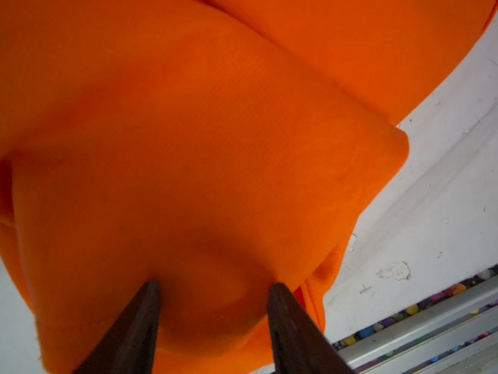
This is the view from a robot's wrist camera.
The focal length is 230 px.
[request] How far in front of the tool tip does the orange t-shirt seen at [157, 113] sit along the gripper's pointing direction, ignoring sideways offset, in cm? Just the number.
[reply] 2.9
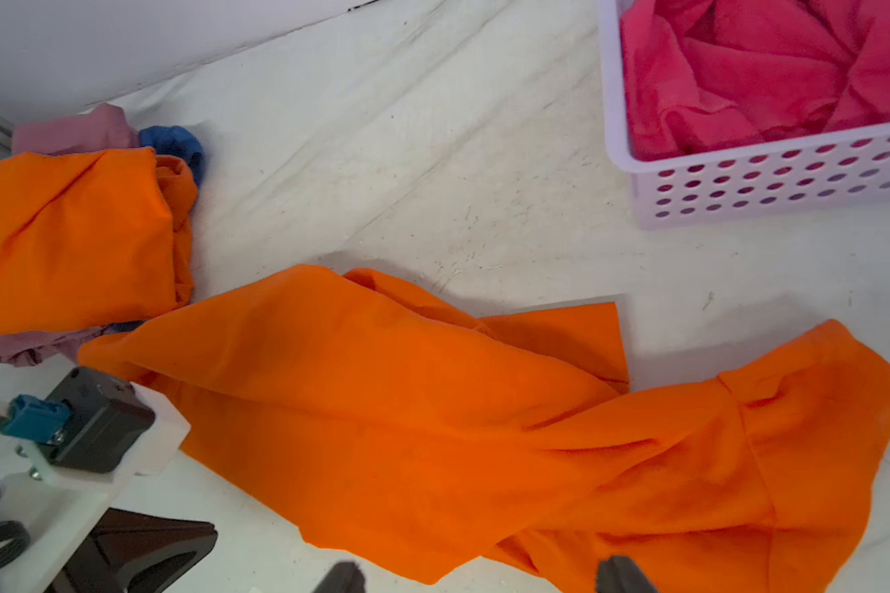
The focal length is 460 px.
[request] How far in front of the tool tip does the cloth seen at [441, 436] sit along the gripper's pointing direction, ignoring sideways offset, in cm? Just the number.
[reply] 17.3
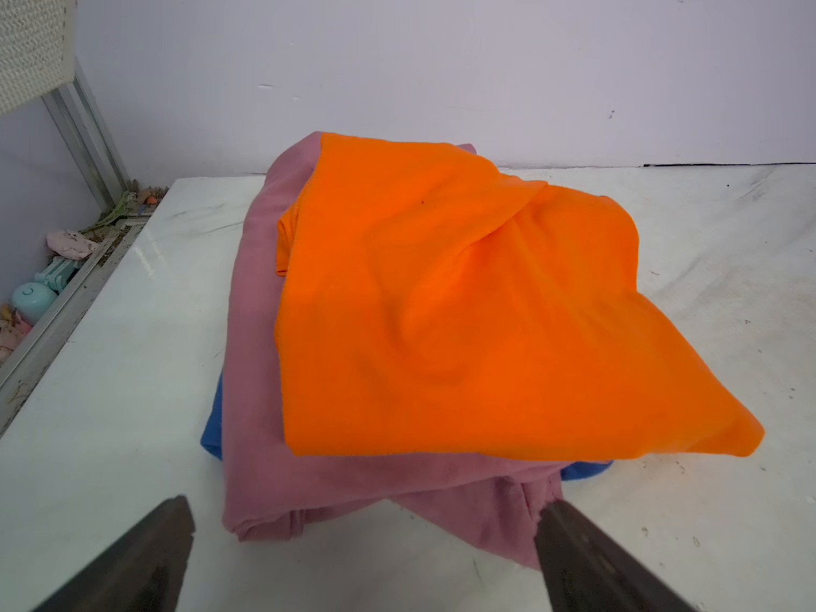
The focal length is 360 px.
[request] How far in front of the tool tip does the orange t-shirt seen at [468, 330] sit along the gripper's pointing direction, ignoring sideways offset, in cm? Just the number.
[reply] 5.9
